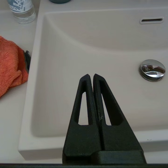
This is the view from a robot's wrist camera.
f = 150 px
Q1. How wide is the chrome drain plug @ (152,69) from the gripper's point of view?
A1. 2.6 inches.

Q2. Any idea how far the chrome drain plug @ (152,69) is from the basin @ (92,51)?
A2. 7.0 inches.

Q3. What distance separates the basin @ (92,51) from the camera?
A3. 18.2 inches.

